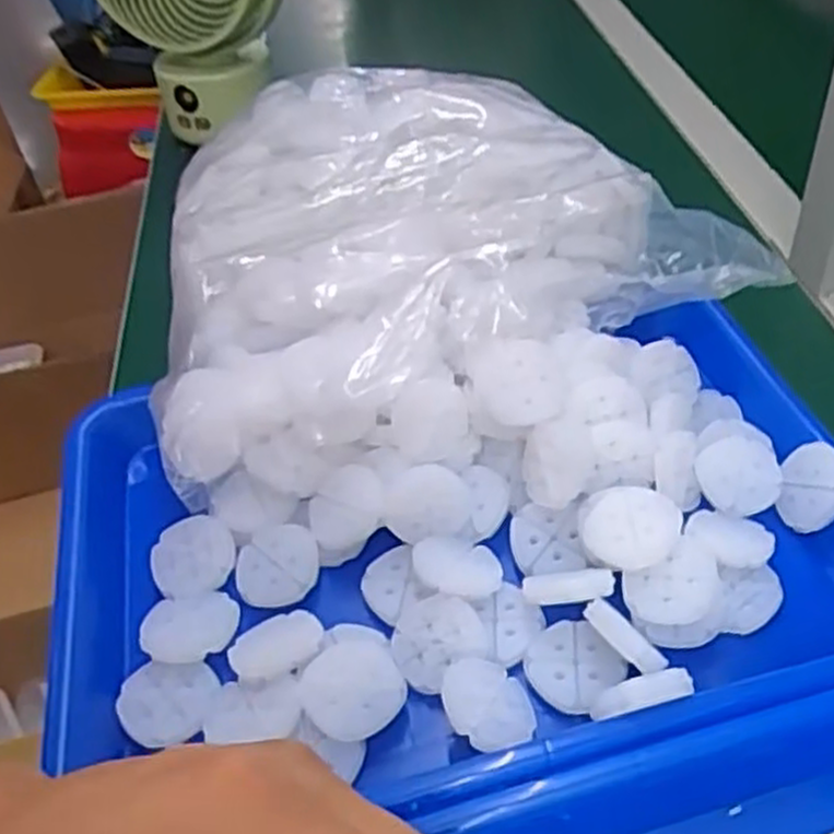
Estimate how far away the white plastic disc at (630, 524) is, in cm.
34.2
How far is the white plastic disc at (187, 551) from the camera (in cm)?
36.4
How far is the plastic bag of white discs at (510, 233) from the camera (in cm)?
46.5
